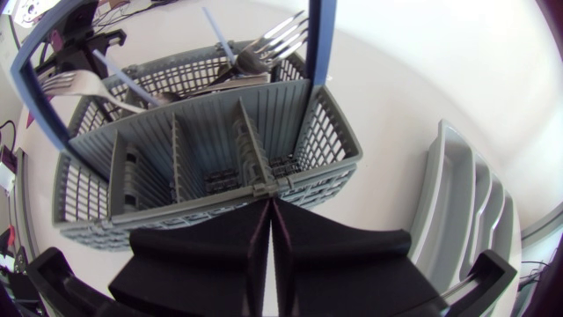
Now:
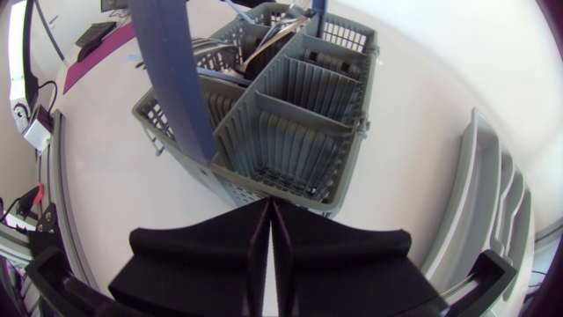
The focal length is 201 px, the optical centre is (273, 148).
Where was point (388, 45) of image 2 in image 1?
[342, 55]
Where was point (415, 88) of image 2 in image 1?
[371, 103]
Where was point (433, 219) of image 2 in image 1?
hidden
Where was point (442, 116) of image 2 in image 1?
[404, 132]
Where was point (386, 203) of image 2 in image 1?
hidden
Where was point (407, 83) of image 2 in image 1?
[361, 98]
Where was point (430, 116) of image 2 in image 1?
[388, 135]
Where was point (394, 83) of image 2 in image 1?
[344, 101]
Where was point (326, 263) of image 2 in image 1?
on the gripper
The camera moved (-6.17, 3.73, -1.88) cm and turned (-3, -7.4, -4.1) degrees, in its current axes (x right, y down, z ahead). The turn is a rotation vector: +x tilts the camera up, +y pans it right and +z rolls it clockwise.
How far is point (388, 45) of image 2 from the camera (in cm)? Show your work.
Same point in image 1: (342, 55)
Lens distortion: too large to triangulate
Depth ≈ 39.1 cm
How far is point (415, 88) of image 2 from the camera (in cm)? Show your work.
Same point in image 1: (371, 103)
Lens distortion: too large to triangulate
Depth ≈ 31.0 cm
